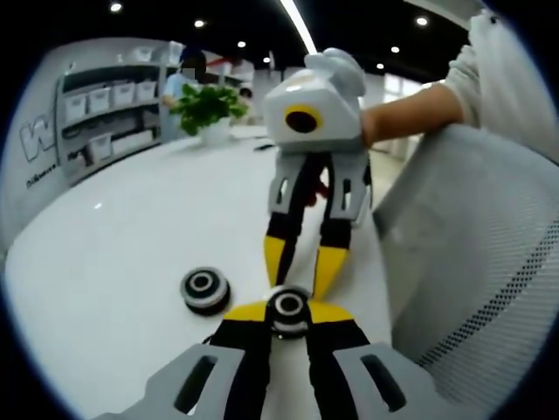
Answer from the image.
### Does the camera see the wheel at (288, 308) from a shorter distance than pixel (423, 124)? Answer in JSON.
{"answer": true}

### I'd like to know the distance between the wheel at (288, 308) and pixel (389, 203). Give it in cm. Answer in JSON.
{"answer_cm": 23.3}

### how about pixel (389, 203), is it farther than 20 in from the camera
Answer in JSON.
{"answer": false}

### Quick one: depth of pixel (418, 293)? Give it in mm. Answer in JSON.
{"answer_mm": 148}

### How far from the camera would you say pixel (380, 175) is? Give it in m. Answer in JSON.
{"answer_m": 2.623}

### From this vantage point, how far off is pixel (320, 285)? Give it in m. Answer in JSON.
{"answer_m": 0.131}

